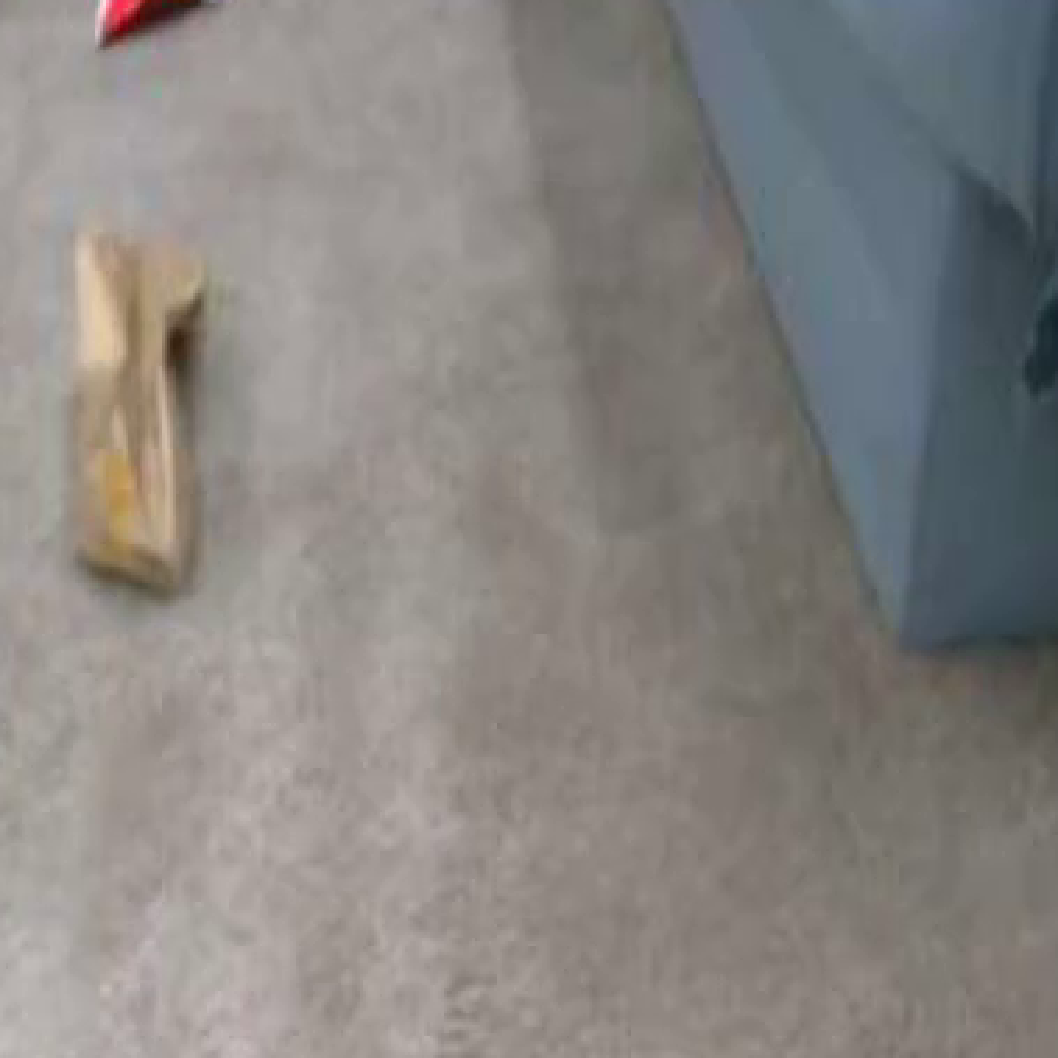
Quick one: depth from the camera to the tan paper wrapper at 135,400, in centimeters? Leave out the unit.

67.4

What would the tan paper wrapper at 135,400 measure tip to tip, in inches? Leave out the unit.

6.9

